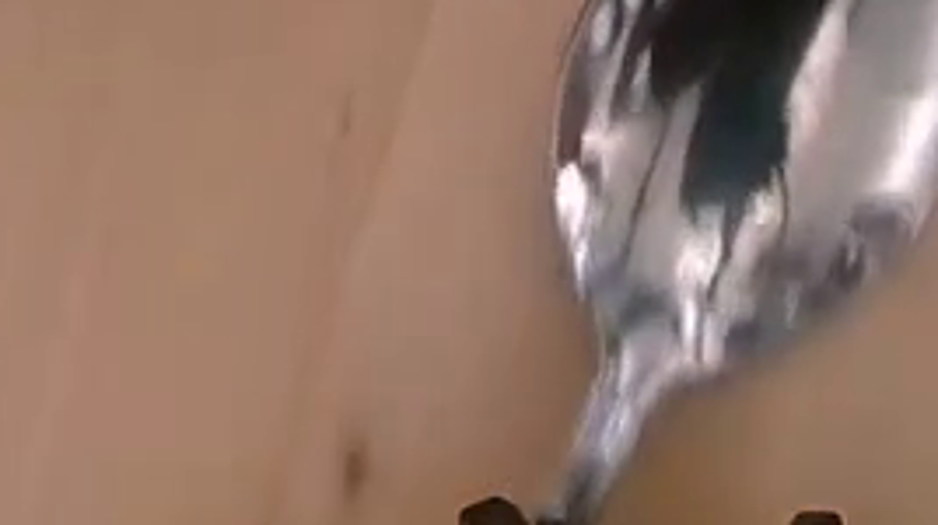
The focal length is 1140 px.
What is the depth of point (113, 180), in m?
0.116
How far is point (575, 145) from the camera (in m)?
0.107
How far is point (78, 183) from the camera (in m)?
0.116
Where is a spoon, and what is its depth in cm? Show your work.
Position in the image: (771, 54)
Opposite edges: (560, 72), (901, 243)
Size in the image = sqrt((901 - 560)^2 + (243 - 72)^2) = 381 px
True size: about 3.6 cm
Distance = focal length * true size / size in the image = 1140 * 3.6 / 381 = 10.8 cm
